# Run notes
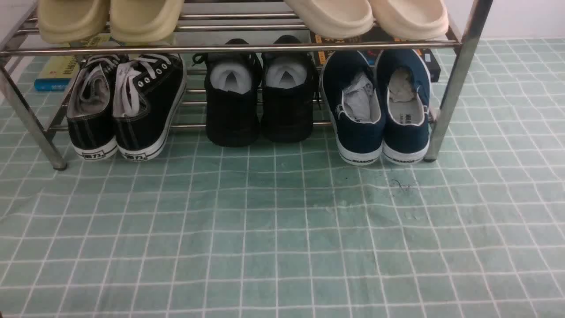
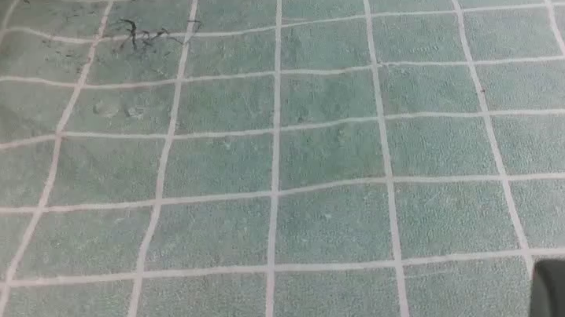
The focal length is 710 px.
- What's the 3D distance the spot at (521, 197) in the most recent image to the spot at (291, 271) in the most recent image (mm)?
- Approximately 102 mm.
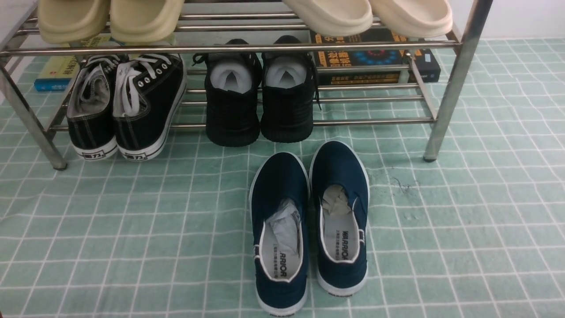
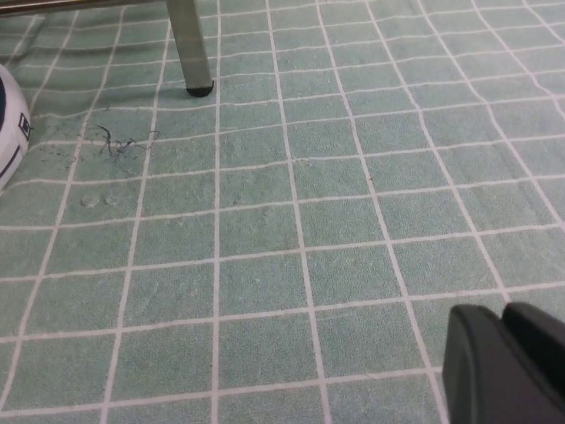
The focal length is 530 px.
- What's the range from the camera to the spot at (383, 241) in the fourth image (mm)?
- Looks like 346 mm.
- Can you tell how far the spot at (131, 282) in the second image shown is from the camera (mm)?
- Roughly 286 mm.
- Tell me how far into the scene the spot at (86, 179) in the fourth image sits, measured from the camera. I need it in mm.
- I'd estimate 413 mm.
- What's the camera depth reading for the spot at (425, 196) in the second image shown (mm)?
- About 301 mm.
